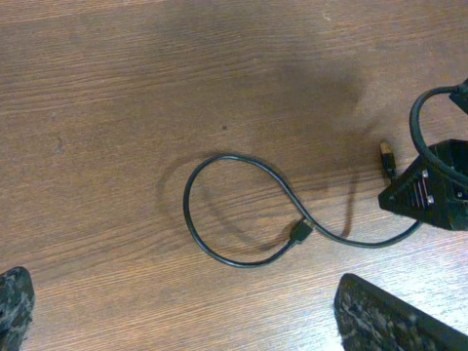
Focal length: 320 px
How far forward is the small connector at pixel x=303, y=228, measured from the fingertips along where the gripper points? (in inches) 8.0 inches
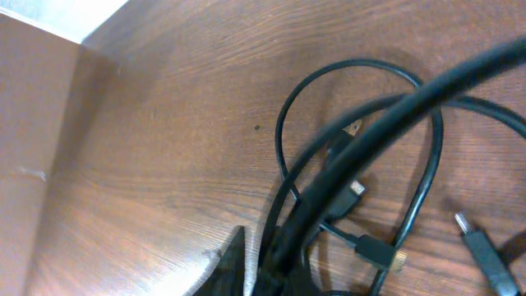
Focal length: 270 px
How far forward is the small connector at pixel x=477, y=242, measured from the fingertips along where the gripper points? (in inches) 1.2 inches
